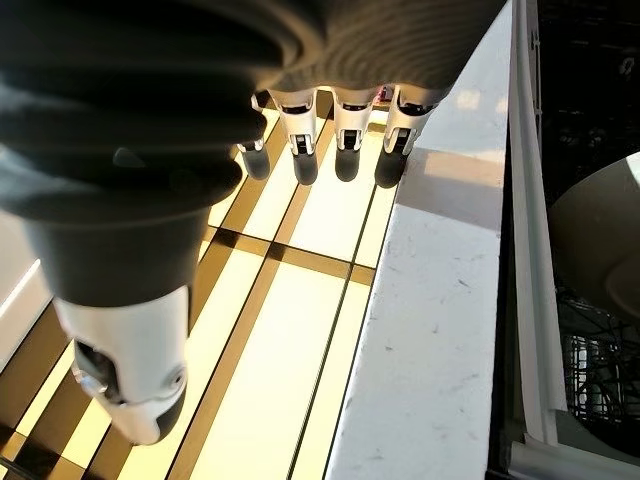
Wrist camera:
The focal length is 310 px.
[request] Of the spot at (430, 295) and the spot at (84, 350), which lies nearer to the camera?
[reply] The spot at (84, 350).
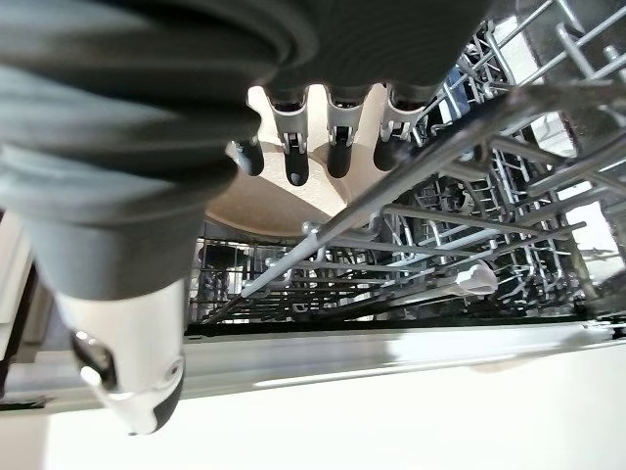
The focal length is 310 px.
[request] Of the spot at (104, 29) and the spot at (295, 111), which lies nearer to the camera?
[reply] The spot at (104, 29).
